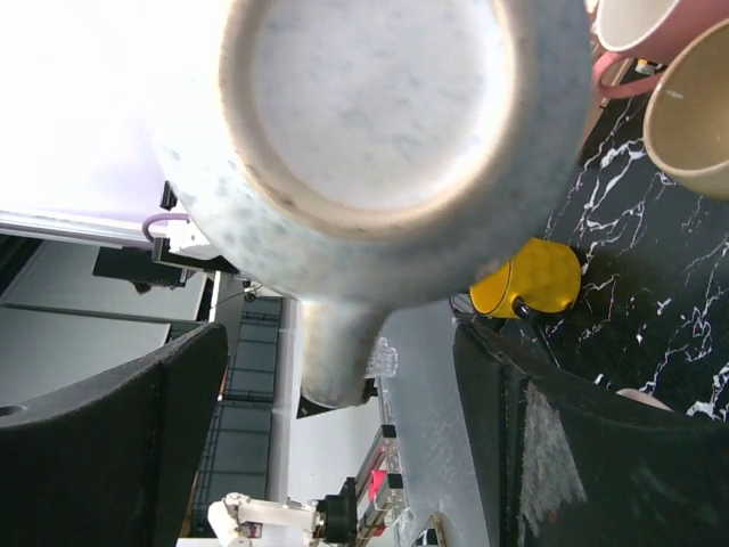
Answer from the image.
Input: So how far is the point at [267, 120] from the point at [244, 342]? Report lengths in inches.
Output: approximately 112.5 in
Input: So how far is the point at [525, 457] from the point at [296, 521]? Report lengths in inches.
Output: approximately 43.0 in
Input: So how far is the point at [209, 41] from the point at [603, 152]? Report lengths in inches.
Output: approximately 18.1 in
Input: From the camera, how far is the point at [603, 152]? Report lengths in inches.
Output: approximately 17.4 in
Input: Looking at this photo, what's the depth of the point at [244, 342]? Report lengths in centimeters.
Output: approximately 280.4 cm
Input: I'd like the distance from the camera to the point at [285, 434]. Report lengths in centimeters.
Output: approximately 250.6 cm
